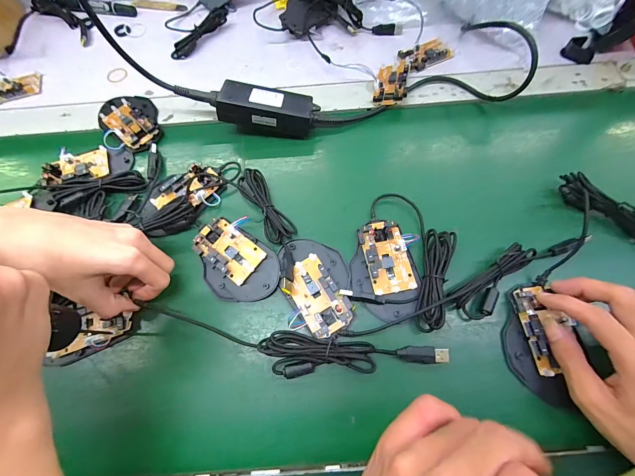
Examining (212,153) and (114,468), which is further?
(212,153)

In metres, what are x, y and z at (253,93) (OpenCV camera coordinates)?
(-0.080, -0.181, 0.354)

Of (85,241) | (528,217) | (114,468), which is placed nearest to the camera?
(85,241)

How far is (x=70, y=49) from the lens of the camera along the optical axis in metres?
0.450

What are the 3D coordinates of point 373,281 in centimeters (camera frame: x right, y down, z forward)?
(5.8, 4.5, 29.5)

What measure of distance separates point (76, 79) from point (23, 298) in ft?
1.440

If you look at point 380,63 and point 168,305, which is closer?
point 168,305

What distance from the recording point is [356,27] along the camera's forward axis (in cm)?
44.5

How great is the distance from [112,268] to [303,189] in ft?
0.698

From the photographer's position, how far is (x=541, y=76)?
40.1 cm

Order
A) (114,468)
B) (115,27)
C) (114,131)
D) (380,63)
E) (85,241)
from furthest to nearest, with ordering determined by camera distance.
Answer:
(115,27), (380,63), (114,131), (114,468), (85,241)

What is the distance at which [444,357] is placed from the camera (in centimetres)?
26.5

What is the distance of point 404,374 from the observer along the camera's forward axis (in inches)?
10.92

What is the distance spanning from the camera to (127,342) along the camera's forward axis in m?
0.295

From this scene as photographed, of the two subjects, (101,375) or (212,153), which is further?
(212,153)

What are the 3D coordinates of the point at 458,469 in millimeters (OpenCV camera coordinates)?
(65, 106, 130)

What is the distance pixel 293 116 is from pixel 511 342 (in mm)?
338

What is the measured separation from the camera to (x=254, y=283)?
0.301 m

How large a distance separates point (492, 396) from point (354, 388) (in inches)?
5.12

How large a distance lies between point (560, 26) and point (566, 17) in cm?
1.4

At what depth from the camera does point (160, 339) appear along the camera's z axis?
0.295 metres

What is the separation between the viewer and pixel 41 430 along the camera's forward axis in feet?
0.539

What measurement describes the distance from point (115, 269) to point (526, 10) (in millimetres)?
579
